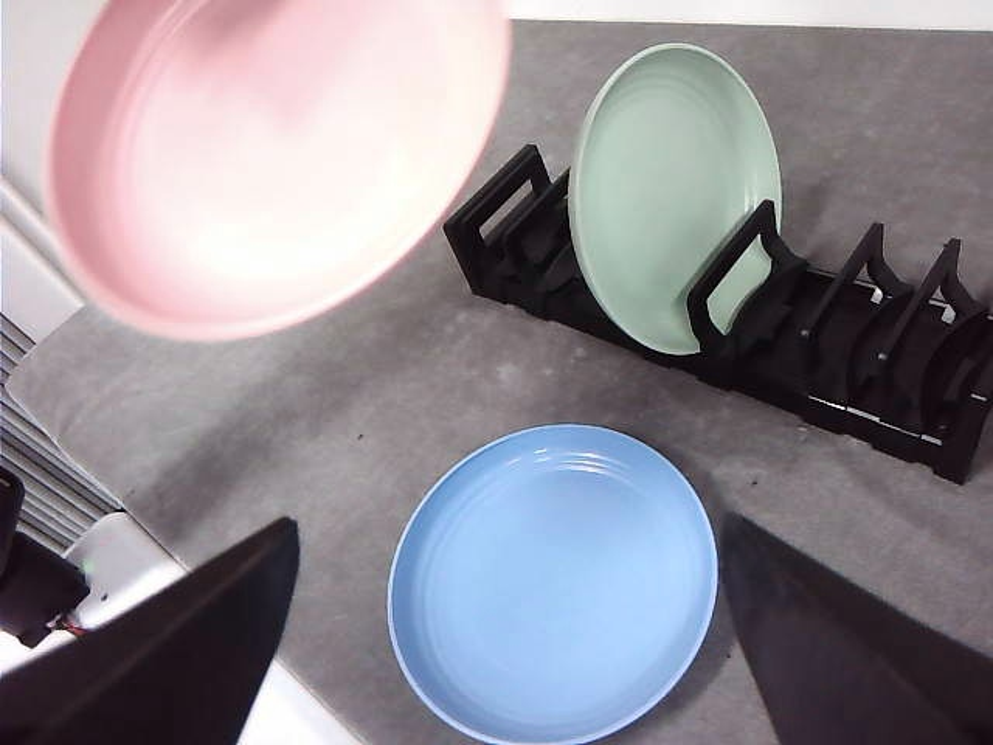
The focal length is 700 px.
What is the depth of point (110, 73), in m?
0.321
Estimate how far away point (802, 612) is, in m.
0.092
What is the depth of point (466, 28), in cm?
29.5
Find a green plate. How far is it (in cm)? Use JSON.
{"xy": [675, 187], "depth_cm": 48.0}
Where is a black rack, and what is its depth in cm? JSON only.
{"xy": [869, 390], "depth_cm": 42.6}
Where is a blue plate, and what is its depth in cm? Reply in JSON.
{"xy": [551, 576], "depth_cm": 42.8}
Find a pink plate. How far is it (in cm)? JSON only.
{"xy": [266, 155], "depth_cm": 32.2}
